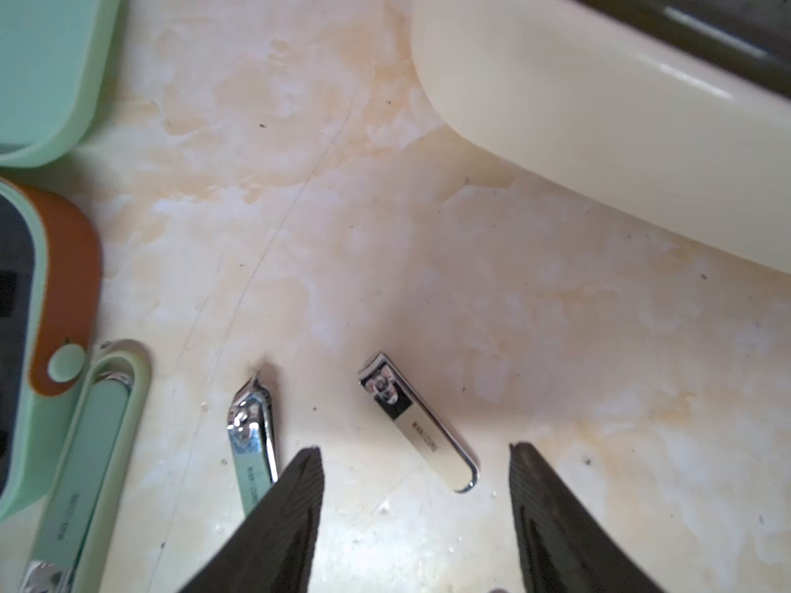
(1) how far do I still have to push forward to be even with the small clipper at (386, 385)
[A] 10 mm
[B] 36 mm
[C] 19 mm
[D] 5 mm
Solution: [B] 36 mm
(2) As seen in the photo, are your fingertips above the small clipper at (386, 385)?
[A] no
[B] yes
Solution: [A] no
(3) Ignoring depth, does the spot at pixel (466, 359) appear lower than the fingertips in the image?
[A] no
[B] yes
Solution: [A] no
